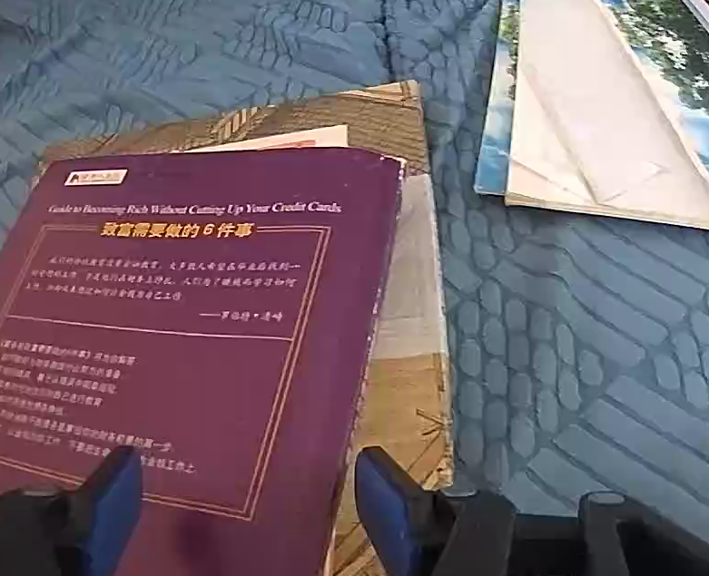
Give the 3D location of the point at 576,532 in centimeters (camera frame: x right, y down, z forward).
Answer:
(3.2, 3.3, 8.7)

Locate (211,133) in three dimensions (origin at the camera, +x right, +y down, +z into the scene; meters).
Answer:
(-0.060, -0.066, 0.278)

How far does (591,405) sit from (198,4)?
318mm

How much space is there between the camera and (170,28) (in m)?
0.383

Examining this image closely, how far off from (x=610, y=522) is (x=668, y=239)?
0.188 metres

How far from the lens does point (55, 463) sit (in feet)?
0.638

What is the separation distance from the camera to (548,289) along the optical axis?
0.238 meters

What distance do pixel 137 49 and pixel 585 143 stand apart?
0.906 ft

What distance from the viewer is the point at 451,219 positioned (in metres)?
0.259

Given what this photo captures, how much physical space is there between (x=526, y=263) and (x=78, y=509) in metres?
0.189

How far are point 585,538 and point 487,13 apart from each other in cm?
31.5

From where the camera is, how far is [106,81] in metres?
0.388

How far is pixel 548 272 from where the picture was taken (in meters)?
0.241

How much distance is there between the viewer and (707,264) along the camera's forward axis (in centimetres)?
23.5

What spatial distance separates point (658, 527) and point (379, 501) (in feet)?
0.154

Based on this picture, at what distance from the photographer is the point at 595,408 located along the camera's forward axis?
21.4cm

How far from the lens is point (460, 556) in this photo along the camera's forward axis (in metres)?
0.077

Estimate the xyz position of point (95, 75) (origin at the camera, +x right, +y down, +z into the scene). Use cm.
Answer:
(-16.1, -13.8, 39.2)
